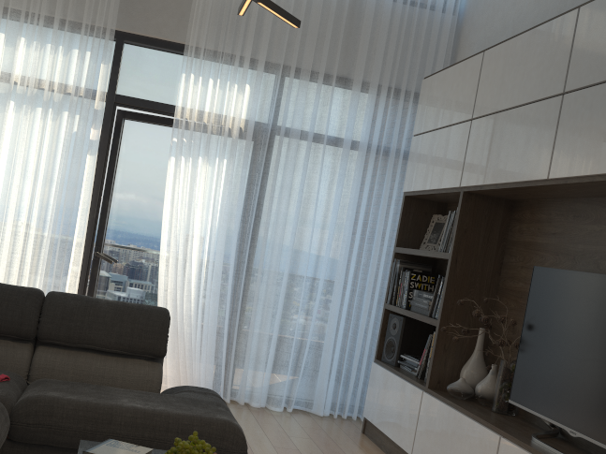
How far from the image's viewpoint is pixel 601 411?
343cm

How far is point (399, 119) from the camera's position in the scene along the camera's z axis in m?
6.09

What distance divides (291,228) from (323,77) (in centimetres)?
110

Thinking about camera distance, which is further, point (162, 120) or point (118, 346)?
point (162, 120)

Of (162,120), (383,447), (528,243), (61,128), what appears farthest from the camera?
(162,120)

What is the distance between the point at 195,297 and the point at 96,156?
1178 millimetres

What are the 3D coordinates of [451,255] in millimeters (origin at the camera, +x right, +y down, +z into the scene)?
(845, 162, 4778)

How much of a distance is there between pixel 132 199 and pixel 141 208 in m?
0.09

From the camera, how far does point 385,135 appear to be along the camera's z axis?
610cm

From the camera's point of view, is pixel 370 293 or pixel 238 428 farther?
pixel 370 293

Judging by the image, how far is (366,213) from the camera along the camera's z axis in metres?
6.18

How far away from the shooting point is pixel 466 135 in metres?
4.84

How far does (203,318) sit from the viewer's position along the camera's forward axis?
5.74 meters

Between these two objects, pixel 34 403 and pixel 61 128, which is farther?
pixel 61 128

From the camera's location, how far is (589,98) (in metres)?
3.61

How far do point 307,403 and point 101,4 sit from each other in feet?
10.4

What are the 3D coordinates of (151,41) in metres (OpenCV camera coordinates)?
(-1.08, -1.32, 5.95)

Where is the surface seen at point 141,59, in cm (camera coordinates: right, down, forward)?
(-117, -121, 602)

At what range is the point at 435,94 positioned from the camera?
549 cm

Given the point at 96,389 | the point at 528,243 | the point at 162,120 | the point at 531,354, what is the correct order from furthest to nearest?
the point at 162,120 > the point at 528,243 > the point at 531,354 > the point at 96,389

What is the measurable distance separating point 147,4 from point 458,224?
2746mm

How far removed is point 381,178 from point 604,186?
107 inches

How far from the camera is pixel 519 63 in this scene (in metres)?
4.34
